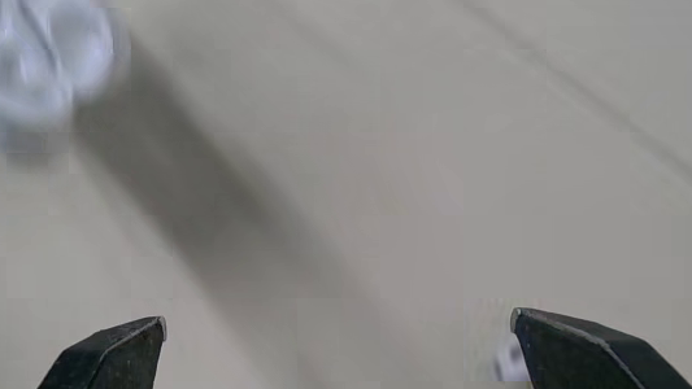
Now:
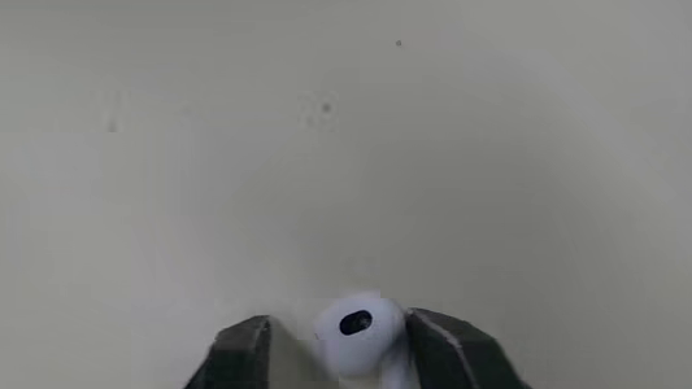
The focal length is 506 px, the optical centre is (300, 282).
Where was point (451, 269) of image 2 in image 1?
[549, 310]
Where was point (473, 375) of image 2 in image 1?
on the gripper
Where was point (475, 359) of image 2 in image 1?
on the gripper
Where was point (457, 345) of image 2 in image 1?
on the gripper
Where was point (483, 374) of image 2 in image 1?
on the gripper
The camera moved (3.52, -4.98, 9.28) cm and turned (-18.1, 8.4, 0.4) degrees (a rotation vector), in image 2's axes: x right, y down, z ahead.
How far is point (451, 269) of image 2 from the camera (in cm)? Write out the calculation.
Same point in image 1: (549, 310)
Lens distortion: small
Corrected for the turn = (549, 310) rotated by (18.1, -8.4, -0.4) degrees = (468, 148)
Disparity in y = 148 - 269 = -121 px
Pixels from centre = 148 - 282 = -134 px
Depth = (focal length · move down - pixels from centre · move ahead) / disparity = (506 · (-4.98) - (-134) · 9.28) / (-121) = (-2519.88 - (-1243.52)) / (-121) = -1276.36 / (-121) = 10.5 cm
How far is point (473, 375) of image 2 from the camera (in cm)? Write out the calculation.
Same point in image 1: it moves with the camera, so can't triangulate
Depth ≈ 6.9 cm
